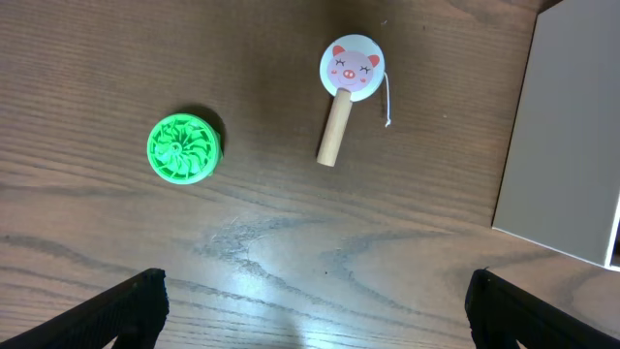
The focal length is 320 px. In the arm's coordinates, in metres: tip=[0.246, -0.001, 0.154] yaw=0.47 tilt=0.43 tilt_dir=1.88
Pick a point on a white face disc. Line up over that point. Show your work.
White face disc: pixel (352, 68)
Spot straight below the gripper: (295, 210)
Error right in the picture ≈ 0.041 m
Error up in the picture ≈ 0.111 m
Picture right, in the arm's axes = (cos(yaw), sin(yaw)) = (cos(0.47), sin(0.47)) = (0.892, 0.453)
Picture up, in the arm's axes = (-sin(yaw), cos(yaw)) = (-0.453, 0.892)
Move = error right × picture right + error up × picture up = 0.041 × (0.892, 0.453) + 0.111 × (-0.453, 0.892) = (-0.014, 0.118) m
Goal = tip + move = (0.246, -0.001) + (-0.014, 0.118) = (0.232, 0.117) m
Distance to move = √((-0.014)² + 0.118²) = 0.119 m
Lined up before moving (within 0.02 m)? 0.119 ≥ 0.02, so no
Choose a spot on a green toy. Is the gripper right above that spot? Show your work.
Green toy: pixel (184, 149)
Spot straight below the gripper: (295, 210)
Error right in the picture ≈ -0.082 m
Error up in the picture ≈ 0.047 m
Picture right, in the arm's axes = (cos(yaw), sin(yaw)) = (cos(0.47), sin(0.47)) = (0.892, 0.453)
Picture up, in the arm's axes = (-sin(yaw), cos(yaw)) = (-0.453, 0.892)
Move = error right × picture right + error up × picture up = -0.082 × (0.892, 0.453) + 0.047 × (-0.453, 0.892) = (-0.094, 0.005) m
Goal = tip + move = (0.246, -0.001) + (-0.094, 0.005) = (0.152, 0.004) m
Distance to move = √((-0.094)² + 0.005²) = 0.094 m
Lined up (within 0.02 m)? 0.094 ≥ 0.02, so no
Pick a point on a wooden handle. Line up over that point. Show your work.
Wooden handle: pixel (341, 106)
Spot straight below the gripper: (295, 210)
Error right in the picture ≈ 0.034 m
Error up in the picture ≈ 0.082 m
Picture right, in the arm's axes = (cos(yaw), sin(yaw)) = (cos(0.47), sin(0.47)) = (0.892, 0.453)
Picture up, in the arm's axes = (-sin(yaw), cos(yaw)) = (-0.453, 0.892)
Move = error right × picture right + error up × picture up = 0.034 × (0.892, 0.453) + 0.082 × (-0.453, 0.892) = (-0.007, 0.089) m
Goal = tip + move = (0.246, -0.001) + (-0.007, 0.089) = (0.239, 0.088) m
Distance to move = √((-0.007)² + 0.089²) = 0.089 m
Lined up before moving (within 0.02 m)? 0.089 ≥ 0.02, so no
